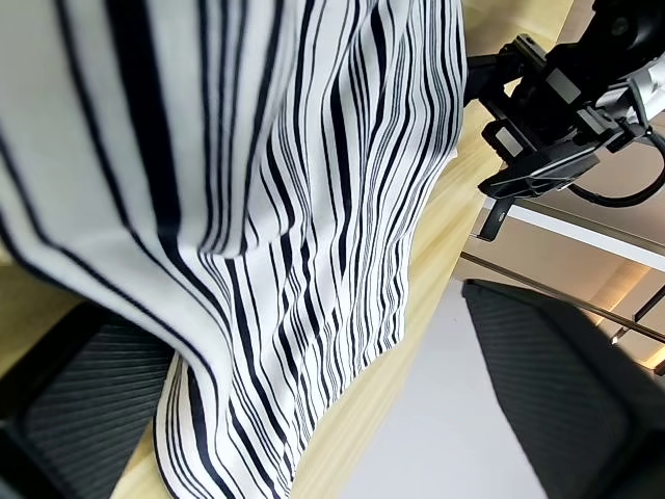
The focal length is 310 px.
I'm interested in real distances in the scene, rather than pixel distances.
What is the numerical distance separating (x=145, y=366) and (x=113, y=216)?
37 mm

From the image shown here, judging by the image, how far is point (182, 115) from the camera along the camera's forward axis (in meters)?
0.069

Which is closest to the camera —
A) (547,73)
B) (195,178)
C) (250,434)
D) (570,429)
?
(570,429)

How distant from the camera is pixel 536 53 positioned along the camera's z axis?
0.197 metres

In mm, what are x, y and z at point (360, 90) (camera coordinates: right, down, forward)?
(11, -68, 122)

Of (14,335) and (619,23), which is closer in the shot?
(14,335)

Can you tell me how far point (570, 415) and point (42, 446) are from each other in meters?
0.088

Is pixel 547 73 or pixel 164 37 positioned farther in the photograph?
pixel 547 73

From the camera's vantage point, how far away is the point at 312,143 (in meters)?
0.114

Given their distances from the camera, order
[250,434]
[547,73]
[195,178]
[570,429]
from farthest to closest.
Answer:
[547,73]
[250,434]
[195,178]
[570,429]

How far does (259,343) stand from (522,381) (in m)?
0.092

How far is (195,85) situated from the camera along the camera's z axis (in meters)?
0.068

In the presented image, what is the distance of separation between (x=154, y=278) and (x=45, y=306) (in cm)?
2.2

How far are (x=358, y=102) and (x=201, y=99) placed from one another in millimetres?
74

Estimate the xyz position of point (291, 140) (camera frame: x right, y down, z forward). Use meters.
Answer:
(-0.013, -0.042, 0.104)

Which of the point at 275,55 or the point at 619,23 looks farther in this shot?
the point at 619,23

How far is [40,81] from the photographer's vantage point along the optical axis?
47mm

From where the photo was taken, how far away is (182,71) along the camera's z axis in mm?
64

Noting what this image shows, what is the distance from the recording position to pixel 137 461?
0.366ft

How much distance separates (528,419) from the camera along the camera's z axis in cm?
6.6

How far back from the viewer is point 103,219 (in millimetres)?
65

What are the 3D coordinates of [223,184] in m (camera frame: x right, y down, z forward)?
(-0.028, -0.022, 0.084)
